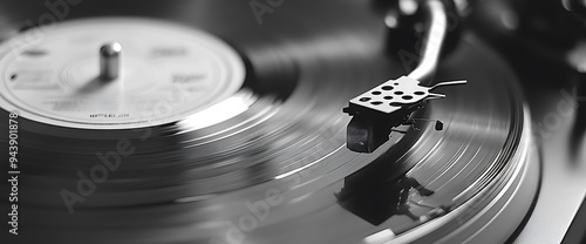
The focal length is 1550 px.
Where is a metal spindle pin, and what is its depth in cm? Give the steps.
Location: (110, 61)
Opposite edges: (108, 80), (113, 42)
Apparent size = √((113 − 108)² + (80 − 42)²) = 38 px
Real size ≈ 1.4 cm
Depth = focal length × real size ÷ apparent size = 1550 × 1.4 ÷ 38 = 57.1 cm
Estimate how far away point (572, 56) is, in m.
0.63
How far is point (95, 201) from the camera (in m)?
0.49
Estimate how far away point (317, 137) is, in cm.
52.9
